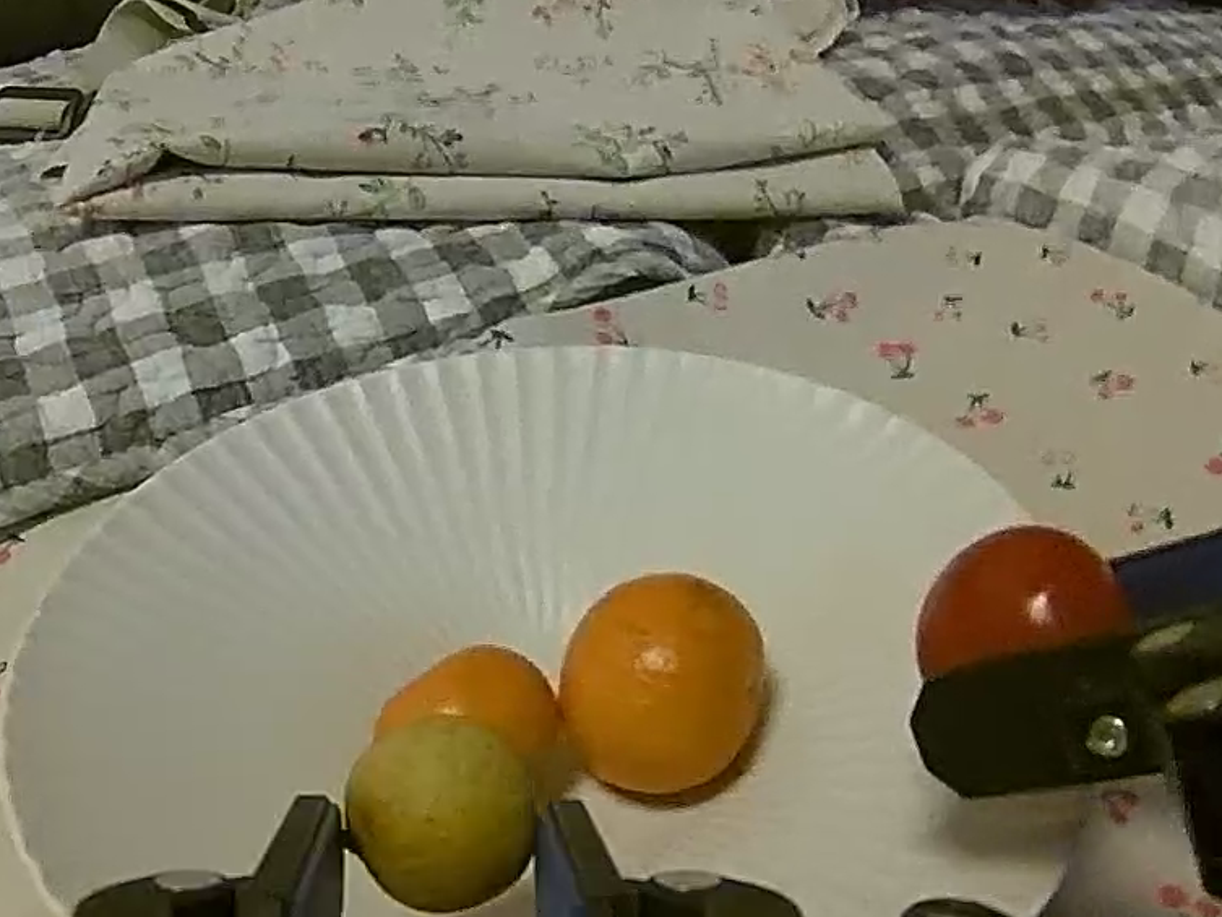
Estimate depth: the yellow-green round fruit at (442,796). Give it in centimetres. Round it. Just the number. 15
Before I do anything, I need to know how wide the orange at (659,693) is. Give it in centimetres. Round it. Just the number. 4
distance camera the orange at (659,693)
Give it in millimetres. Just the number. 221
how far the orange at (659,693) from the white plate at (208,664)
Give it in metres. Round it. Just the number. 0.10
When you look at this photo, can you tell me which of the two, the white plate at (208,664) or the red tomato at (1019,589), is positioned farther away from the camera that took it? white plate
